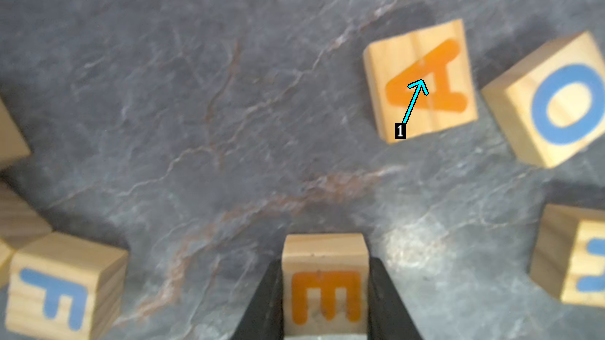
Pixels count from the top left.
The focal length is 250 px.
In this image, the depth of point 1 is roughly 77 millimetres.
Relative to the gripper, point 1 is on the right.
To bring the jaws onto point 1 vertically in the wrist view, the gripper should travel 68 millimetres up.
